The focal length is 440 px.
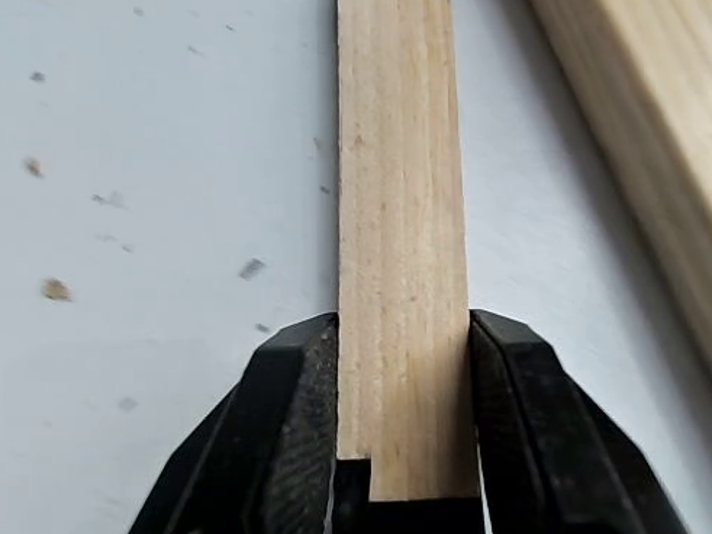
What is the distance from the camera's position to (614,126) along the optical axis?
0.10 meters

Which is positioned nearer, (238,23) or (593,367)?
(593,367)

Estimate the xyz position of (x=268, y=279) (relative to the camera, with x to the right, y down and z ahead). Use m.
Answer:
(-0.022, 0.003, 0.113)

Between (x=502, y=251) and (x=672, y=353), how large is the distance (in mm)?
46

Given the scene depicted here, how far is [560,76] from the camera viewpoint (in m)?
0.12

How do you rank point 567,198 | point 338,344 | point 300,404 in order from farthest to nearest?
1. point 567,198
2. point 338,344
3. point 300,404

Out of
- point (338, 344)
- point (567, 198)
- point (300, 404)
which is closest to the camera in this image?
point (300, 404)

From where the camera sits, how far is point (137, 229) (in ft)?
0.39

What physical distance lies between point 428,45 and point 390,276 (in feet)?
0.19

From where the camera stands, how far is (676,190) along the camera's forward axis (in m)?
0.09

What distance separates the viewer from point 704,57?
9.0cm

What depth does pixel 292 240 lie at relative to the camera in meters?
0.12

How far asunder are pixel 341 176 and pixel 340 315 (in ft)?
0.11

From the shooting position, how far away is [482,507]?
0.260 feet

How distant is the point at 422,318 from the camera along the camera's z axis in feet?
0.30

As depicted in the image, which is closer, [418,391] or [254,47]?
[418,391]

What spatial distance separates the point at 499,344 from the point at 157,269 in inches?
3.40

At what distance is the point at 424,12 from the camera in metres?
0.11

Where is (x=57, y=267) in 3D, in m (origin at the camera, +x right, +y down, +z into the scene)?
(-0.074, 0.001, 0.117)

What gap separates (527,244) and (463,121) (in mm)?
39

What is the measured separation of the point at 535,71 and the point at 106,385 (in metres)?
0.14

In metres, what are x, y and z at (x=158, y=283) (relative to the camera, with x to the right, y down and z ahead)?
(-0.049, 0.004, 0.114)
